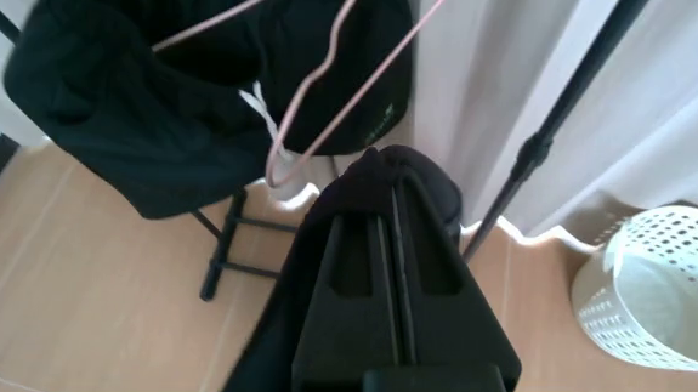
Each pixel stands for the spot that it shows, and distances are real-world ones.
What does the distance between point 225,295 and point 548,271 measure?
41.10 inches

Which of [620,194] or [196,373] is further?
[196,373]

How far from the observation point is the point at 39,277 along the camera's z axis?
135.3cm

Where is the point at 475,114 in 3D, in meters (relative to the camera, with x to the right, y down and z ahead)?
(0.271, -0.174, 0.842)

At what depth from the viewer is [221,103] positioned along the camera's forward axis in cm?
43.7

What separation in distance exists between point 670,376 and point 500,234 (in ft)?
1.940

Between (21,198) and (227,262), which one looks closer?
(227,262)

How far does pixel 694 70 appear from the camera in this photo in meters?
0.572

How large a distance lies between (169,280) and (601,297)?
1279 millimetres

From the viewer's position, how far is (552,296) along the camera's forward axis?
1223 millimetres

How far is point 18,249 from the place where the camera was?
4.596 feet

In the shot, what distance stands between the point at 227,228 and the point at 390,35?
3.250ft

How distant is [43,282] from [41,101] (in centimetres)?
126.8

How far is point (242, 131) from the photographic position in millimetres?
520

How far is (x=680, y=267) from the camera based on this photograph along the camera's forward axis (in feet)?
3.739

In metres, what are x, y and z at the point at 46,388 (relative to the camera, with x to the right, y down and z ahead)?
(-0.914, 0.584, 1.202)

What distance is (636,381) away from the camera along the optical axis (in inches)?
43.74

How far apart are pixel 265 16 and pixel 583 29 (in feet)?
1.444

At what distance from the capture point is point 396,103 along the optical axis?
0.732 metres

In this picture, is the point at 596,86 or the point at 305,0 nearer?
the point at 305,0

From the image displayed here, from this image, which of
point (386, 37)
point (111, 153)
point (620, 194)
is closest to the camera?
point (111, 153)

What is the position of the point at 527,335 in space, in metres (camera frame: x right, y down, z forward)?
(0.535, 0.418, 1.182)

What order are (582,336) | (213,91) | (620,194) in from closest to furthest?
(213,91), (620,194), (582,336)
